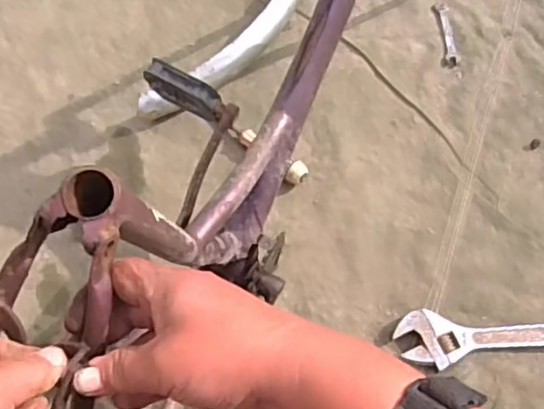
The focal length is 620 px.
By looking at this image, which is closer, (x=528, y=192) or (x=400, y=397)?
(x=400, y=397)

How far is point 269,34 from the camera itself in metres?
0.934

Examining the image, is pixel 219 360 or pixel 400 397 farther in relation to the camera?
pixel 219 360

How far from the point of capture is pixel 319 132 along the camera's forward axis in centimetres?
89.8

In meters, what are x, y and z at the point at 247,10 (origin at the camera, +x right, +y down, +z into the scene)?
(-0.034, -0.297, 0.994)

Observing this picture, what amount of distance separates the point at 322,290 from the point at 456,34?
1.464 feet

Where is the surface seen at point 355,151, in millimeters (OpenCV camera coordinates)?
(118, -75, 879)

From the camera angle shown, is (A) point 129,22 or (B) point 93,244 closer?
(B) point 93,244

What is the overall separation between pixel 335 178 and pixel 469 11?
1.136ft

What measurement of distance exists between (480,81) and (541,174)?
17.1 cm

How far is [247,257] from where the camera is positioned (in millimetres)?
701

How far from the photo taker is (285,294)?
81.0 cm

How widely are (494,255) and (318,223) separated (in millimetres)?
236

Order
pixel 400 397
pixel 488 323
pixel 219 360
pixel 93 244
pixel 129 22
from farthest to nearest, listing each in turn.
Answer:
1. pixel 129 22
2. pixel 488 323
3. pixel 93 244
4. pixel 219 360
5. pixel 400 397

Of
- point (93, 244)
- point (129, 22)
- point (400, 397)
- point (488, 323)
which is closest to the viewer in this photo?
point (400, 397)

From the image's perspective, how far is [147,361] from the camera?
1.049ft

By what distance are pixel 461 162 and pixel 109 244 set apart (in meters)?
0.618

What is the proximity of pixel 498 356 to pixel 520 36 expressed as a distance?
490mm

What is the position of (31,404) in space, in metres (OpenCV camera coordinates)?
(-0.119, 0.100, 0.319)

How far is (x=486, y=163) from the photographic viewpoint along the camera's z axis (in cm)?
84.7

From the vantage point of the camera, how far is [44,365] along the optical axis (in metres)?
0.325

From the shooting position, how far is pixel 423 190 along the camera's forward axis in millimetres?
838

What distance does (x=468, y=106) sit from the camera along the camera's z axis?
35.04 inches
